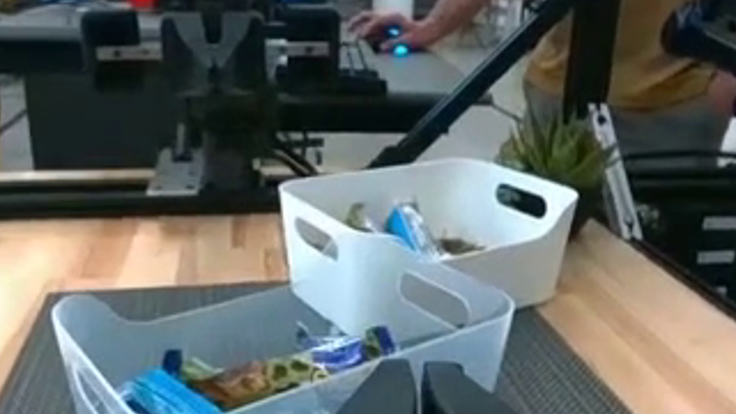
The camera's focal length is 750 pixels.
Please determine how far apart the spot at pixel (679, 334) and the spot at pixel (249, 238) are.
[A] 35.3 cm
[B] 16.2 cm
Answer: [A] 35.3 cm
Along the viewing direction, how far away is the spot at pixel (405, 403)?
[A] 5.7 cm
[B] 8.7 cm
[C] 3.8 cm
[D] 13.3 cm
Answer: [B] 8.7 cm
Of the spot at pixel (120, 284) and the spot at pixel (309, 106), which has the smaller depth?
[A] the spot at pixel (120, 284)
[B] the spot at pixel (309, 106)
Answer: [A] the spot at pixel (120, 284)
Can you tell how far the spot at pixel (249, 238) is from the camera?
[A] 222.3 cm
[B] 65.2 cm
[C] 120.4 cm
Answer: [B] 65.2 cm
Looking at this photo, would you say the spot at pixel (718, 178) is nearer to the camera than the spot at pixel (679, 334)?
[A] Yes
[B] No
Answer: [B] No
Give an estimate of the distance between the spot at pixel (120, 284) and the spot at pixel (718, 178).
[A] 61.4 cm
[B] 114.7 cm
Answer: [A] 61.4 cm
